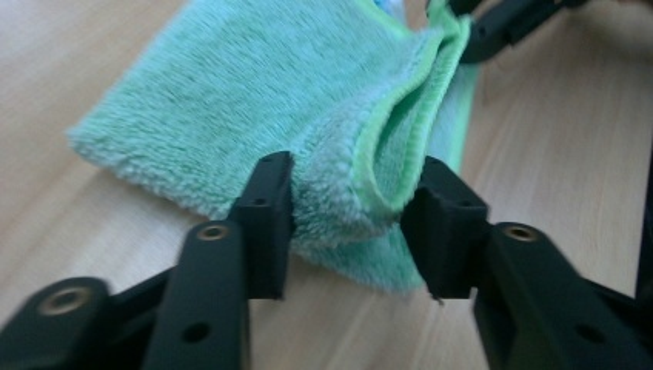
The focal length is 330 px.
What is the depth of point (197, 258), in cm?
6.6
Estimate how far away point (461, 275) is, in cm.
7.7
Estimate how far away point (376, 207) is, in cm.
8.7
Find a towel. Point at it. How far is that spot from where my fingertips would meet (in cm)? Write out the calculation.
Where the fingertips would meet: pixel (356, 204), depth ≈ 11.2 cm
Towel: pixel (307, 77), depth ≈ 14.1 cm
Ahead = object depth - fingertip depth = 14.1 - 11.2 = 2.9 cm
Right of the fingertips ≈ -1.8 cm
Down from the fingertips ≈ -5.2 cm
Distance = sqrt(ahead^2 + right^2 + down^2) = sqrt(2.9^2 + (-1.8)^2 + (-5.2)^2) = 6.2 cm
